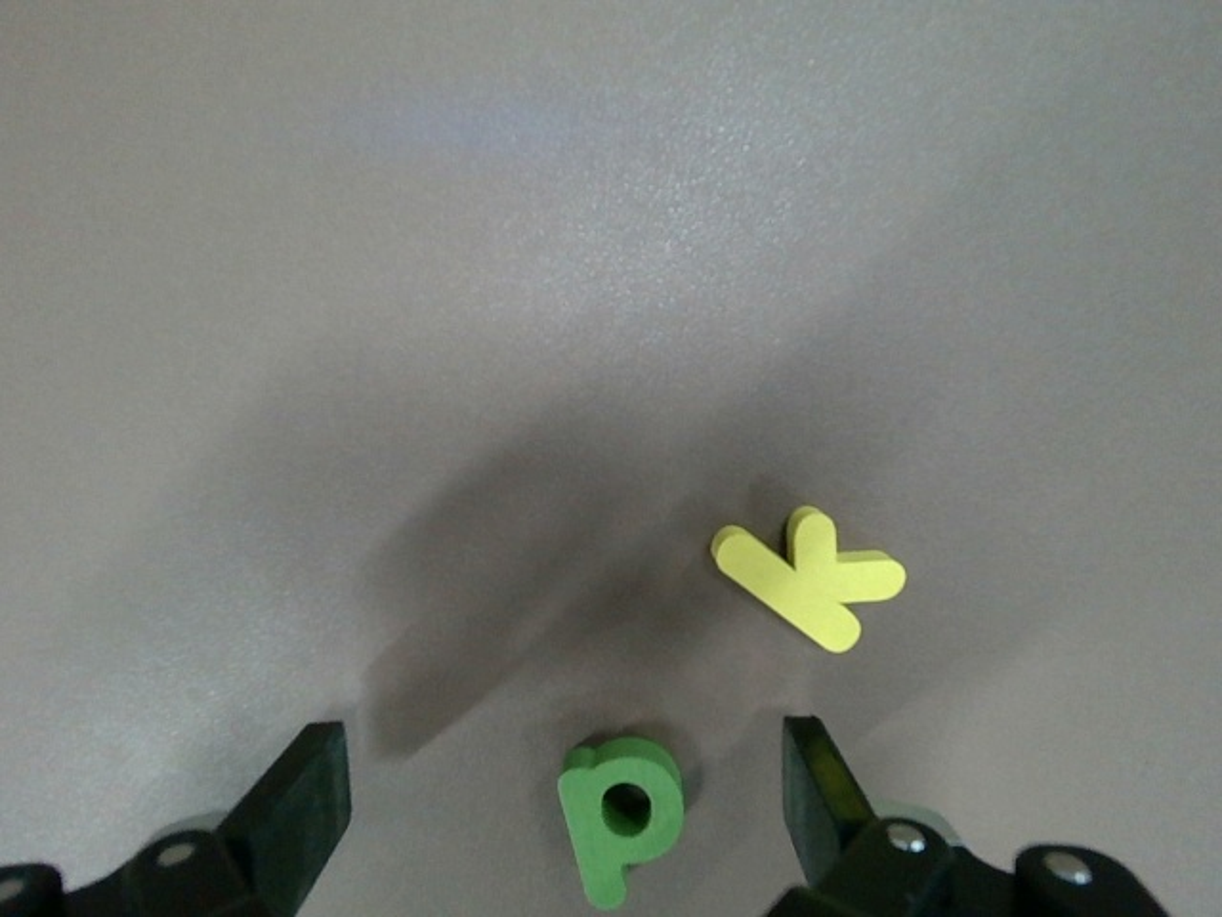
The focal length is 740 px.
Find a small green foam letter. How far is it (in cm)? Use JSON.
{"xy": [621, 788], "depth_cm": 15.6}
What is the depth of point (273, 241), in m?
0.14
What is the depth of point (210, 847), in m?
0.10
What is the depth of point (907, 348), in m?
0.14
